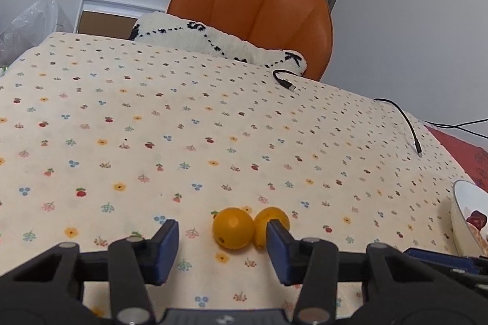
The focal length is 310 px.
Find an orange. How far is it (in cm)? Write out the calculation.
Location: (233, 228)
Endpoints: (212, 228), (254, 228)
Size in pixels = 254 - 212 = 42 px
Real size: about 2.5 cm
Distance = focal length * real size / size in pixels = 310 * 2.5 / 42 = 18.5 cm
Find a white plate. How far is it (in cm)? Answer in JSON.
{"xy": [470, 199], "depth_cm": 31.1}
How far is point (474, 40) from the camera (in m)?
0.797
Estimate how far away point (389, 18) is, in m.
1.220
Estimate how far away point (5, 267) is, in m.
0.121
